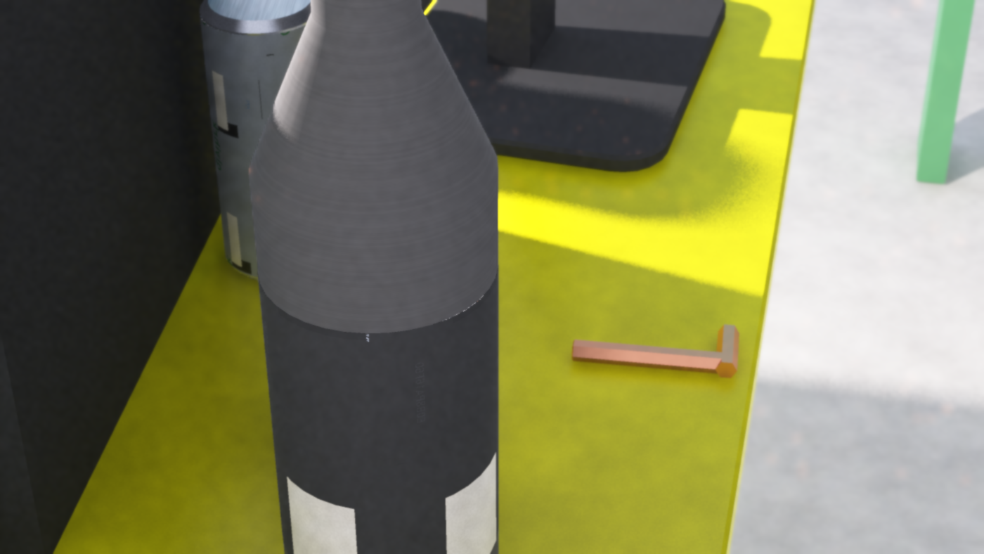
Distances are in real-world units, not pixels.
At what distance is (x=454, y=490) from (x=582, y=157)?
0.357 m

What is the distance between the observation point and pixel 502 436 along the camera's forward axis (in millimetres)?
713

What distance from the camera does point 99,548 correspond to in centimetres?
65.7

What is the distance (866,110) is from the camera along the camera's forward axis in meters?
2.635

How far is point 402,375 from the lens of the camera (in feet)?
1.727

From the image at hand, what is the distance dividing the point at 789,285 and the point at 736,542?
50.1 cm

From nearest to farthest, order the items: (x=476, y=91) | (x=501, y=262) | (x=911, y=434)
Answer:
(x=501, y=262), (x=476, y=91), (x=911, y=434)

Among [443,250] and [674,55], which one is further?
[674,55]

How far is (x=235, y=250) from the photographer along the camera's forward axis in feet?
2.629

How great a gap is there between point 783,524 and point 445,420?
4.519ft

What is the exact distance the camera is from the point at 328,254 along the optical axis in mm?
503

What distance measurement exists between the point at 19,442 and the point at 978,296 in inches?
70.47

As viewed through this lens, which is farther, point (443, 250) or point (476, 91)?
point (476, 91)

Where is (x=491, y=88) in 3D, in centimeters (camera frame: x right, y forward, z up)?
(0.0, 94.6, 10.3)

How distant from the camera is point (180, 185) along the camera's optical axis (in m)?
0.787

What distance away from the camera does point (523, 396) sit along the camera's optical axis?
0.735 metres

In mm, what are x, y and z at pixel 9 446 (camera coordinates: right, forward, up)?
(-173, 618, -60)
